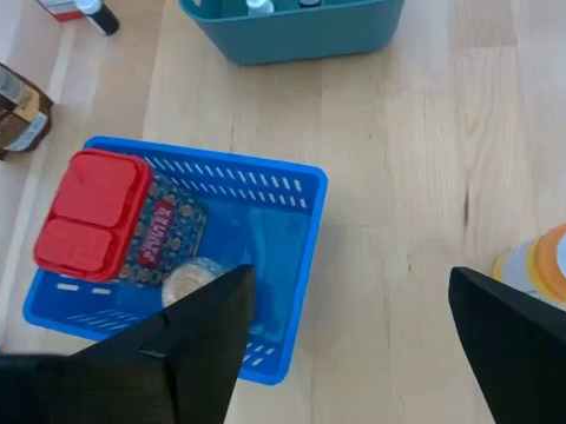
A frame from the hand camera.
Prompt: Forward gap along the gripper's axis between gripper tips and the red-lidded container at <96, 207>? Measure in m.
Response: Roughly 0.082 m

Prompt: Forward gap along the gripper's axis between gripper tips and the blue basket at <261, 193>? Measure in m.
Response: Roughly 0.138 m

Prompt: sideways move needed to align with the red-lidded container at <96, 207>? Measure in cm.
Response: Left by 12.0 cm

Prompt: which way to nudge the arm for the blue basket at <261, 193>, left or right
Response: Left

